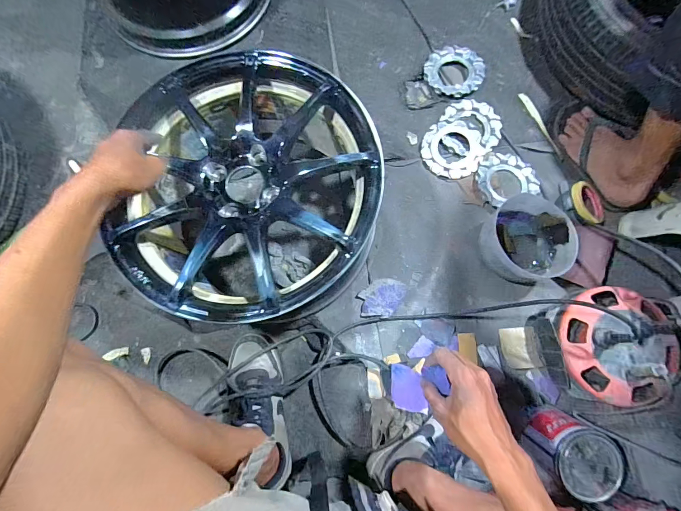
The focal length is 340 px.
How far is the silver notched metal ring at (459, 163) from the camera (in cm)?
74.4
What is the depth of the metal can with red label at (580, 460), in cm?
56.9
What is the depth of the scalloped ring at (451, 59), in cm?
77.5
